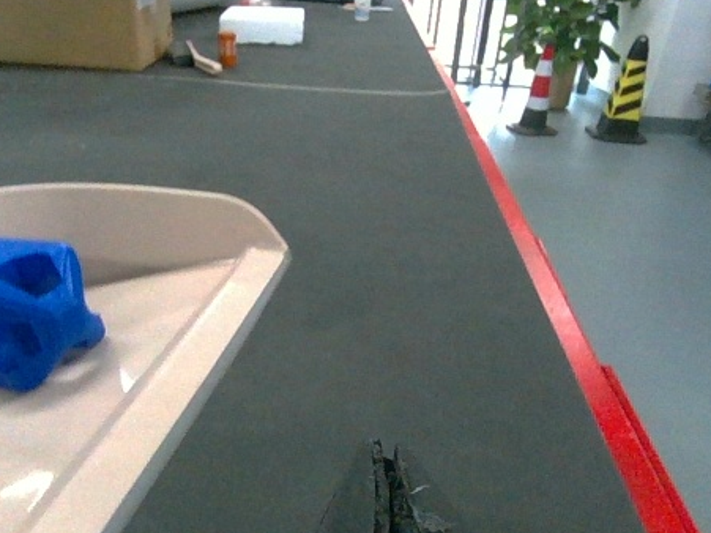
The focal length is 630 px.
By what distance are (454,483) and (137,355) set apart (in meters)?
0.269

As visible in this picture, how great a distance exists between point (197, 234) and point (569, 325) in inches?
17.75

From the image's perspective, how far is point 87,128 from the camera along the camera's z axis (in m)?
1.093

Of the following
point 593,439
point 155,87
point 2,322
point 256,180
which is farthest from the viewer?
point 155,87

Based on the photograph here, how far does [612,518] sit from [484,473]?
0.086 metres

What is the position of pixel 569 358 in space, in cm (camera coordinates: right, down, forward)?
(19.7, 8.6, 59.0)

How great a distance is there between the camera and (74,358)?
25.6 centimetres

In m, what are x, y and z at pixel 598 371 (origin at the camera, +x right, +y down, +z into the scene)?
(0.210, 0.092, 0.556)

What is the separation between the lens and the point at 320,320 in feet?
2.018

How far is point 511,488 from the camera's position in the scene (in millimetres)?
441

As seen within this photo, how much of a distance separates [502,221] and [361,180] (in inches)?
8.77

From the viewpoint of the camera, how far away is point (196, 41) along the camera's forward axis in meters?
1.831

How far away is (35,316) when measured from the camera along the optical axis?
0.747 ft

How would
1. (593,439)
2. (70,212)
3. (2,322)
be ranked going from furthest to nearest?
1. (593,439)
2. (70,212)
3. (2,322)

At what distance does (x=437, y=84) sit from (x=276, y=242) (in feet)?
4.439

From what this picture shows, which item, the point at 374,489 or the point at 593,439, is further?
the point at 593,439

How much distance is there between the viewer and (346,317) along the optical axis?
0.625 meters

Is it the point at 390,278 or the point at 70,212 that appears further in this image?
the point at 390,278

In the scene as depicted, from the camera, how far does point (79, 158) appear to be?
0.968 m

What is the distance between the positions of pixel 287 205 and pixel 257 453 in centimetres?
47.4

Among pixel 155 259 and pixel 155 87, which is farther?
pixel 155 87

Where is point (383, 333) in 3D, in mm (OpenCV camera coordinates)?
(27, 65, 607)

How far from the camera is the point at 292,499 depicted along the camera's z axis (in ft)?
1.364
